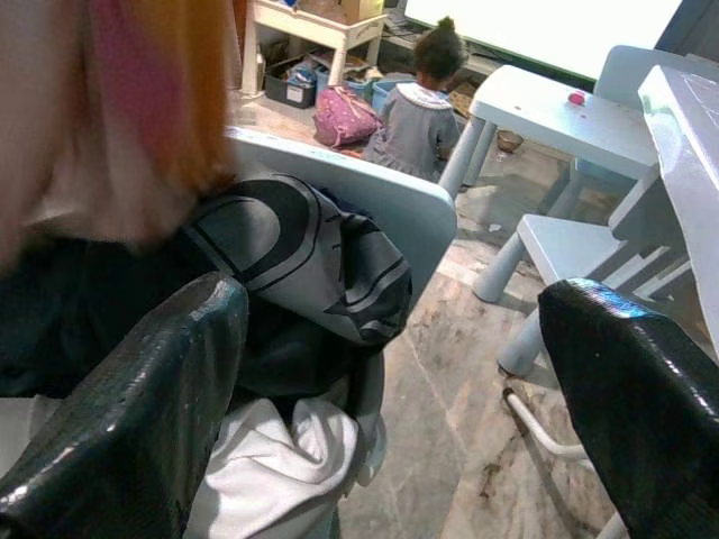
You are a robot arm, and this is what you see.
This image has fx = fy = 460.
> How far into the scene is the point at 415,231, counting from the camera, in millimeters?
Roughly 424 millimeters.
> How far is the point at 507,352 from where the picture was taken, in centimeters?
It's 113.0 centimeters away.
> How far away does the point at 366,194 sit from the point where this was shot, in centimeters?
The camera is 41.4 centimeters from the point at 366,194.
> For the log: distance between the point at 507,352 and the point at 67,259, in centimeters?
About 106.1 centimeters apart.
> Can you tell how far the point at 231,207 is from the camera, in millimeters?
Estimated at 222 millimeters.
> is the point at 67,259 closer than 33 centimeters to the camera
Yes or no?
yes
